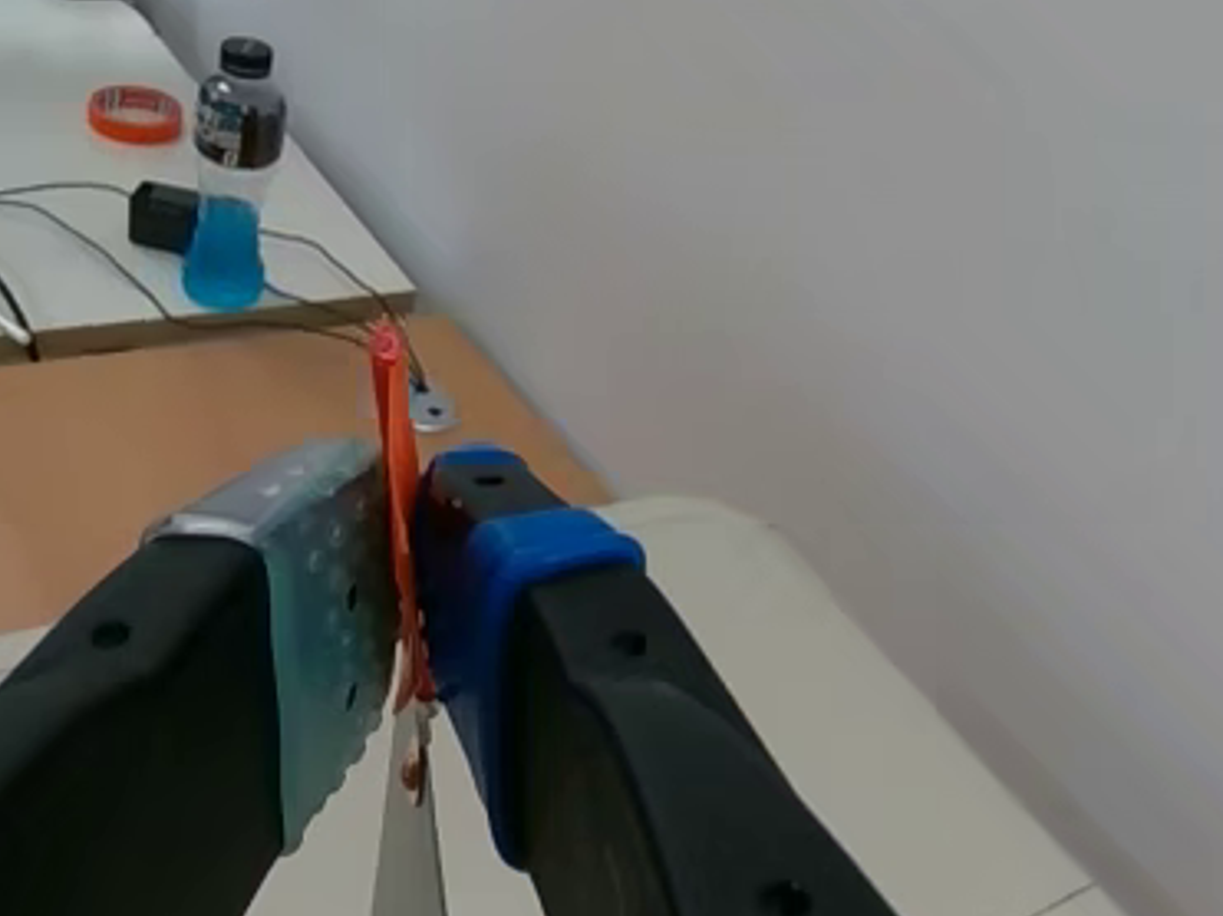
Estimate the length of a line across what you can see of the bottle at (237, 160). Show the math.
Physical span ≈ 22.3 cm
Endpoints: (227, 309), (246, 36)
Span in pixels = √((246 - 227)² + (309 - 36)²) = 274 px
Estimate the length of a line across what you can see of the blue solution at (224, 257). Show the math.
Physical span ≈ 8.9 cm
Endpoints: (224, 199), (224, 308)
Span in pixels = 308 - 199 = 109 px
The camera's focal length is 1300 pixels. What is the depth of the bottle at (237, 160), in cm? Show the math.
Depth = focal length · physical span / span in pixels = 1300 · 22.3 / 274 = 105.8 cm
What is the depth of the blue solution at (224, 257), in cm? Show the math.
Depth = focal length · physical span / span in pixels = 1300 · 8.9 / 109 = 106.1 cm
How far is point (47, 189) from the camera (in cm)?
114.3
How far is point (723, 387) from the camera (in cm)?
90.0
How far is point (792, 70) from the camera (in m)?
0.800
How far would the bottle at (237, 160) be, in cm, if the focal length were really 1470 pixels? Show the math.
Depth = focal length · physical span / span in pixels = 1470 · 22.3 / 274 = 119.6 cm
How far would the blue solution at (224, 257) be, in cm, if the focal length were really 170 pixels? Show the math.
Depth = focal length · physical span / span in pixels = 170 · 8.9 / 109 = 13.9 cm
